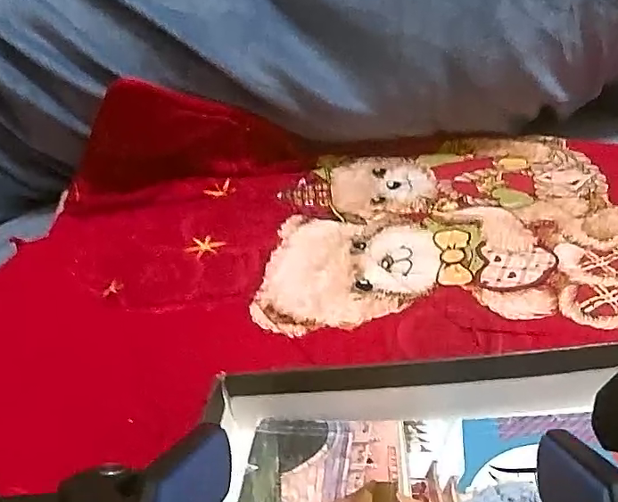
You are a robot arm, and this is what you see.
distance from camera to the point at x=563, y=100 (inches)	23.8
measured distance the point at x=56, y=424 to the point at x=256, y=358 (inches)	5.0
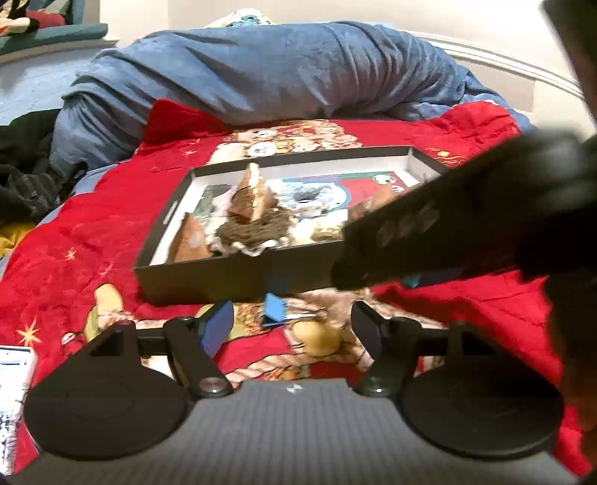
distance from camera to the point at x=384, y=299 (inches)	7.5
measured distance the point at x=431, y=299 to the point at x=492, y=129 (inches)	23.7
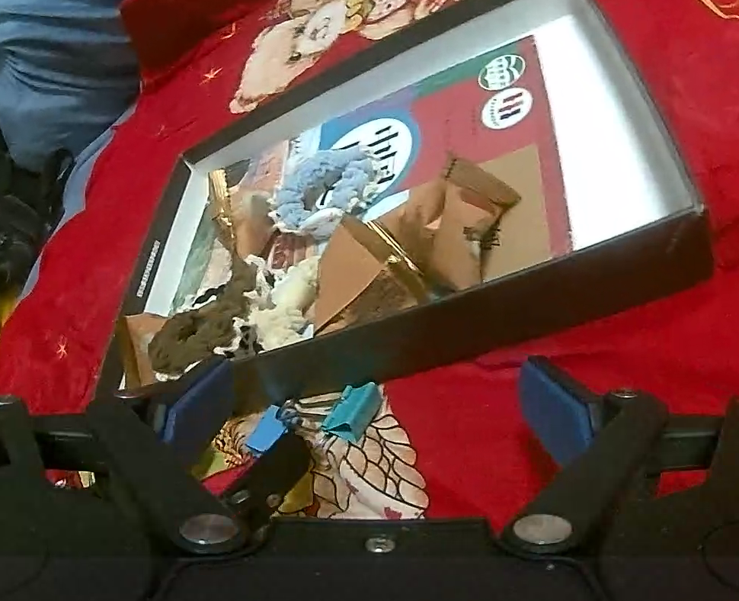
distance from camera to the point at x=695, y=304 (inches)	7.1
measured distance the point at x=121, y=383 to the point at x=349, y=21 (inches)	14.1
